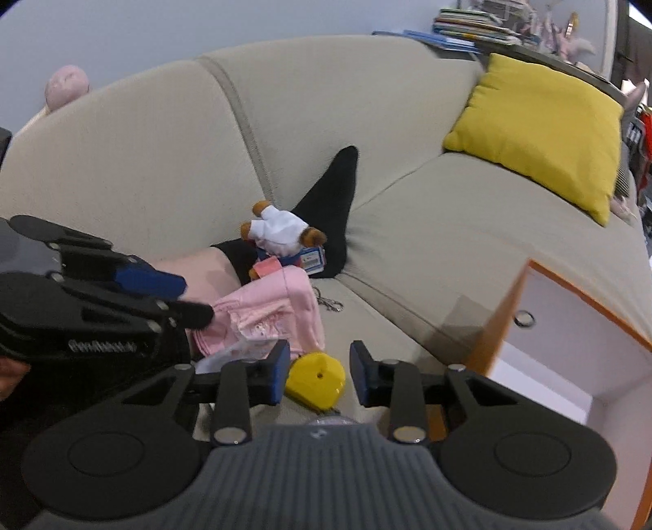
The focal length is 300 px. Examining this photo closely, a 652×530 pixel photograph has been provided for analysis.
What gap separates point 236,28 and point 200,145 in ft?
1.129

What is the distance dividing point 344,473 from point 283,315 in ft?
0.726

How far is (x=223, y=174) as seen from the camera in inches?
13.84

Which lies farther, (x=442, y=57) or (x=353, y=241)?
(x=442, y=57)

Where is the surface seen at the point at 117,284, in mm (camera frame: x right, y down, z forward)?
(-126, 2, 168)

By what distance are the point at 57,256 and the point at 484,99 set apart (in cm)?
87.9

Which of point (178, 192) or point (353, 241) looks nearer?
point (178, 192)

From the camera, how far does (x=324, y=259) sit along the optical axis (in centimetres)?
38.4

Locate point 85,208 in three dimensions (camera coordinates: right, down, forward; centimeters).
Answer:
(-24.4, -7.6, 25.4)

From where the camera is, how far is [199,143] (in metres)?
0.322

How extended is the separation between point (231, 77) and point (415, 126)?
395 millimetres

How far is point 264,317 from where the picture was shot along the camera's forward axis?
0.261m

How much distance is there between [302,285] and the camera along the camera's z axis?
25.8 centimetres

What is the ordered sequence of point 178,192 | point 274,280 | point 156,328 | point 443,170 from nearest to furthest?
point 156,328 → point 274,280 → point 178,192 → point 443,170

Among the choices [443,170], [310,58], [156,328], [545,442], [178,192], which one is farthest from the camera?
[443,170]

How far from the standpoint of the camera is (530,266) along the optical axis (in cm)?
22.4

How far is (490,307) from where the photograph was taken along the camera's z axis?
329 millimetres

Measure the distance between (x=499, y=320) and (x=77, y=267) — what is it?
306mm

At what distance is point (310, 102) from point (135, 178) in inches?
10.47

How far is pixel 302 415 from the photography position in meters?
0.262

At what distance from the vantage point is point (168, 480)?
0.043 m

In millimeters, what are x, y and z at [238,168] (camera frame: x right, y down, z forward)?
(-99, -139, 361)

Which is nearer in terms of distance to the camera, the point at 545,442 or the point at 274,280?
the point at 545,442
